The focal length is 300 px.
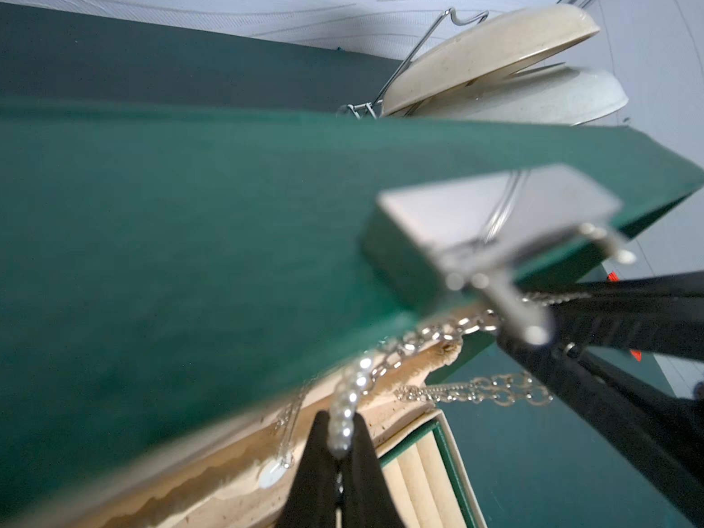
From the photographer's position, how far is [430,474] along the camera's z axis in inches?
7.63

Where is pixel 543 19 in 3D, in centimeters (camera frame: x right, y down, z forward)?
(13.4, -16.1, 21.4)

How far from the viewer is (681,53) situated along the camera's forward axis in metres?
0.46

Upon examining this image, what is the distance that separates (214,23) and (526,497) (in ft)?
1.68

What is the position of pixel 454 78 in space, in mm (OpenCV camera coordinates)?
(74, -125, 219)

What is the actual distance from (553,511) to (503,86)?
370 mm

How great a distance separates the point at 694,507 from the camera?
0.221ft

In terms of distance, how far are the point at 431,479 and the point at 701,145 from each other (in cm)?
62.1

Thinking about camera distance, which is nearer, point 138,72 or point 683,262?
point 138,72

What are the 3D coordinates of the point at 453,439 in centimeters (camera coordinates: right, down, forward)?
(6.5, 10.6, 20.0)

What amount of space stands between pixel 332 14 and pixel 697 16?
53.3 cm

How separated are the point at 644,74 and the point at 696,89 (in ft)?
0.23

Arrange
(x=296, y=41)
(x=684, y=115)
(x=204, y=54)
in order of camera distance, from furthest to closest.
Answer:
(x=684, y=115), (x=296, y=41), (x=204, y=54)

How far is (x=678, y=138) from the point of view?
48.5 centimetres

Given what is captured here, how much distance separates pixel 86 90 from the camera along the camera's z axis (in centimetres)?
20.0

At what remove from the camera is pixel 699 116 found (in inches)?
18.30

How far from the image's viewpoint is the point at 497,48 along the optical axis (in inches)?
8.31

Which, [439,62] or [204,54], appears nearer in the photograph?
[439,62]

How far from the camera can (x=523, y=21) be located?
0.21 meters

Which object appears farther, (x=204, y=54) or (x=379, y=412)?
(x=204, y=54)

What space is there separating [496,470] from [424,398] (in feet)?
0.51

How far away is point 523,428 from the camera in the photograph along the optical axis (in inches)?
12.71

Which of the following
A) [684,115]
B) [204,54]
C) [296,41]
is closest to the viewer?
[204,54]
